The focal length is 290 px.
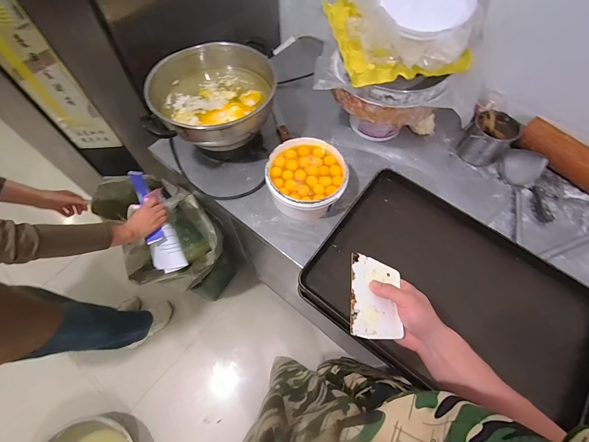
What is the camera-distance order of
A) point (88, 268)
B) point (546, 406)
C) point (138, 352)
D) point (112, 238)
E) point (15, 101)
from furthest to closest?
point (88, 268) → point (138, 352) → point (15, 101) → point (112, 238) → point (546, 406)

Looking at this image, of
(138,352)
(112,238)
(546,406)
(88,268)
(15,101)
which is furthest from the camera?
(88,268)

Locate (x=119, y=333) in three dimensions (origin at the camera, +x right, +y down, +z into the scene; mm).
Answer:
(-693, 447, 1145)

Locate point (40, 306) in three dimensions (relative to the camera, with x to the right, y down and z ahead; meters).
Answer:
(-0.782, 0.265, 0.889)

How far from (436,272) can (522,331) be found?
205mm

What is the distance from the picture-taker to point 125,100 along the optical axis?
95.4 cm

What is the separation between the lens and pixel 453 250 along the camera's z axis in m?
0.70

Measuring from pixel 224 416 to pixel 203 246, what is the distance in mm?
785

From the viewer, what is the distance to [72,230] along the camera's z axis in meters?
0.64

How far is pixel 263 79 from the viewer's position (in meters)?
0.84

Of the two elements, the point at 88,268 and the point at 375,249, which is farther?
the point at 88,268

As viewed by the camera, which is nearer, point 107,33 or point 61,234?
point 61,234

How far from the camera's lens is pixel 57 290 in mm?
1516

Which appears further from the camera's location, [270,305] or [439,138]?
[270,305]

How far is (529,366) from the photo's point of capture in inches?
23.78

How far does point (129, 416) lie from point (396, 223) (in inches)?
53.73

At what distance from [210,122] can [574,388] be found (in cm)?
99.7

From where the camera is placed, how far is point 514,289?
2.151ft

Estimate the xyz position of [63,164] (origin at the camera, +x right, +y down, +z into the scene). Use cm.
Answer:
(-94.3, -23.1, 117.9)

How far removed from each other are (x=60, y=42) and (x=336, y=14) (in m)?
0.75

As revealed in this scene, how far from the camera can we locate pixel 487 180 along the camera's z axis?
0.84 metres

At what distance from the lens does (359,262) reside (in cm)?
46.2

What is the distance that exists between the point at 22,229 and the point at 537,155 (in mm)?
1243
